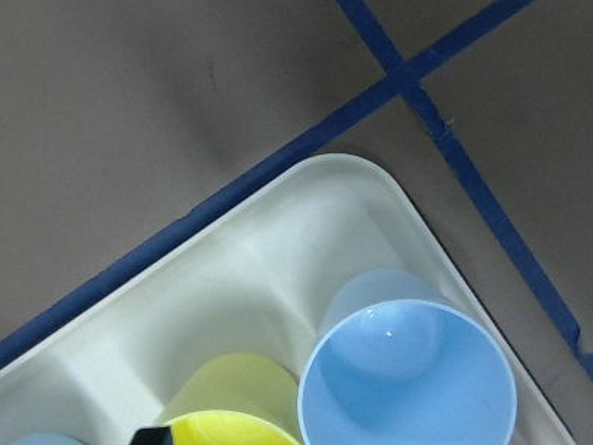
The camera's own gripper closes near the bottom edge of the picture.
**Question:** Compute the distance along the gripper's forward axis from the finger tips to the pale blue cup at (406, 386). Report lengths in centimeters.
**Answer:** 15 centimetres

**Question:** sideways offset the pale blue cup at (406, 386) vs gripper
Report lengths in centimeters.
**Answer:** right 2 centimetres

